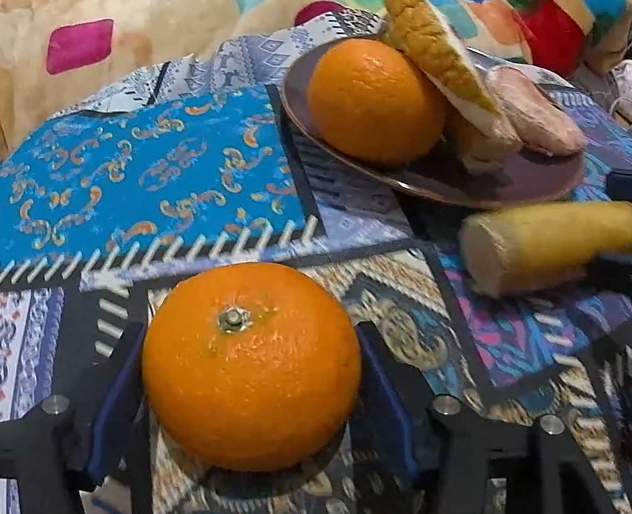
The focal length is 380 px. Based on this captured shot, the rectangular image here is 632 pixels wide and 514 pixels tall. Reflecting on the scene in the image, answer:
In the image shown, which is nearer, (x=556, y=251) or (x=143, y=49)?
(x=556, y=251)

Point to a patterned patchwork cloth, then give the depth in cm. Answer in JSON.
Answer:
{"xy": [140, 178], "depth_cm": 18.1}

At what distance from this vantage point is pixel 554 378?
130 mm

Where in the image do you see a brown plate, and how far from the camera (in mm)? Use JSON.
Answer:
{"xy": [470, 182], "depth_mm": 179}

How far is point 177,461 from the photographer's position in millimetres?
108

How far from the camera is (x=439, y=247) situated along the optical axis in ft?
0.55

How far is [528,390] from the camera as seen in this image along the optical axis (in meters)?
0.13

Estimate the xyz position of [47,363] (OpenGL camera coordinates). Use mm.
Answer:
(-103, -45, -120)

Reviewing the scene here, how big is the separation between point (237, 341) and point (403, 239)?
0.336 ft

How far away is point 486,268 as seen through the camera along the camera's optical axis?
142mm

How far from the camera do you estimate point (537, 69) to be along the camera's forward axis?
27.8 centimetres

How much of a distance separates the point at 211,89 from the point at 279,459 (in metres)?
0.35

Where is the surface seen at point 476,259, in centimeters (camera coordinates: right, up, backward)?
(6.6, -0.2, -14.6)

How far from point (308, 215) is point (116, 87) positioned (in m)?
0.28

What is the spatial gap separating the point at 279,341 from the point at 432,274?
91 mm

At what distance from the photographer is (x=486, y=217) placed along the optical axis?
143 mm

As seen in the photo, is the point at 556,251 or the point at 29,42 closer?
the point at 556,251

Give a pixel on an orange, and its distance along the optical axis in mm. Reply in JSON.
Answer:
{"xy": [252, 366], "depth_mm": 85}

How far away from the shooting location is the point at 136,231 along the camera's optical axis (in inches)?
6.35

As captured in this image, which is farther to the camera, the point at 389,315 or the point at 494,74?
the point at 494,74
